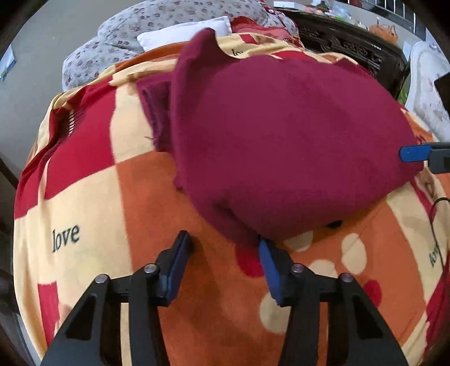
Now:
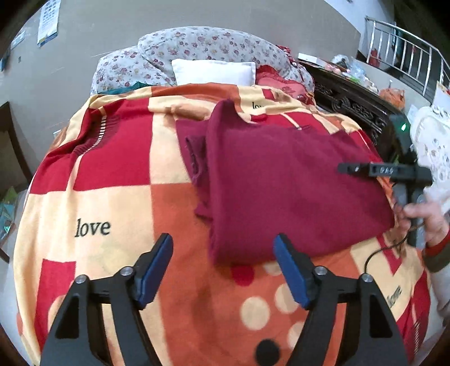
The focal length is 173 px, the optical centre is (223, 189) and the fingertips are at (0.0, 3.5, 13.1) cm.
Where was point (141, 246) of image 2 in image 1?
[114, 246]
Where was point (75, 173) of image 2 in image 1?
[44, 180]
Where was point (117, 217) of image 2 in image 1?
[85, 216]
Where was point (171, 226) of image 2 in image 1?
[145, 210]
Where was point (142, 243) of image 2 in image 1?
[114, 242]
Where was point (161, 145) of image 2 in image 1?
[124, 114]
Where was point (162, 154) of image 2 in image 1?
[125, 124]
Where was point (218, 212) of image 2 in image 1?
[186, 172]
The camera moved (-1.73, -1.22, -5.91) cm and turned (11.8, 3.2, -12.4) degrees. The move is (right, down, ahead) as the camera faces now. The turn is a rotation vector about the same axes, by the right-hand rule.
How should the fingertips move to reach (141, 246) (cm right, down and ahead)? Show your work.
Same point in image 1: (114, 246)
Lens distortion: too large to triangulate
Depth ≈ 15.2 cm
Right of the camera ≈ -8.2 cm
Down from the camera ≈ 5.7 cm
Offset = (right, down, depth) - fingertips = (-8.2, 5.7, 15.2) - (0.0, 3.5, 13.1) = (-8.2, 2.2, 2.1) cm
Between the fingers? no
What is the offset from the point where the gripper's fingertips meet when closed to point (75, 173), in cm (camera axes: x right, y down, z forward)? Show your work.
Same point in image 1: (44, 180)
Lens distortion: too large to triangulate
Depth ≈ 18.2 cm
Right of the camera ≈ -21.7 cm
Down from the camera ≈ -2.3 cm
Offset = (right, down, depth) - fingertips = (-21.7, -2.3, 18.2) - (0.0, 3.5, 13.1) = (-21.7, -5.8, 5.1) cm
Between the fingers? no
